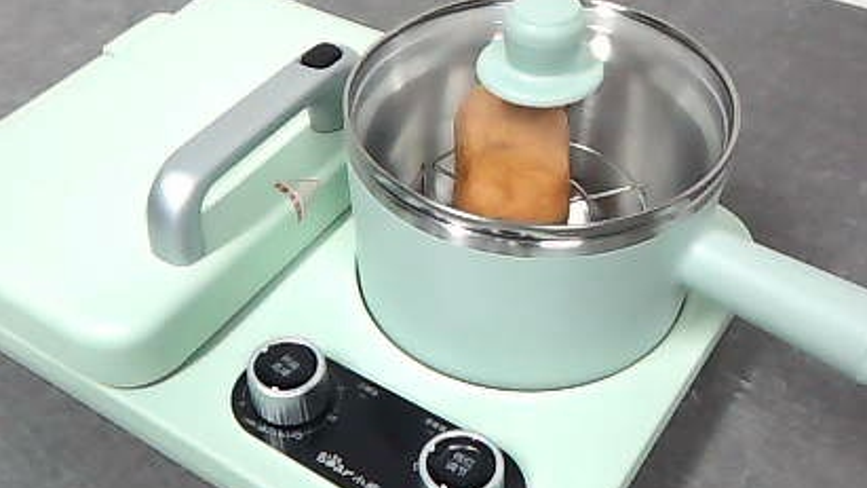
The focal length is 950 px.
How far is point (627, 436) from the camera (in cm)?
38.7
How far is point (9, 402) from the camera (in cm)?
47.9
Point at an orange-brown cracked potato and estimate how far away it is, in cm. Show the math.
Location: (509, 146)
Endpoints: (456, 155), (568, 155)
Apparent size = 568 - 456 = 112 px
Real size ≈ 4.5 cm
Distance from the camera = focal length × real size / apparent size = 950 × 4.5 / 112 = 38.2 cm
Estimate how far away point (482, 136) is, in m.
0.387
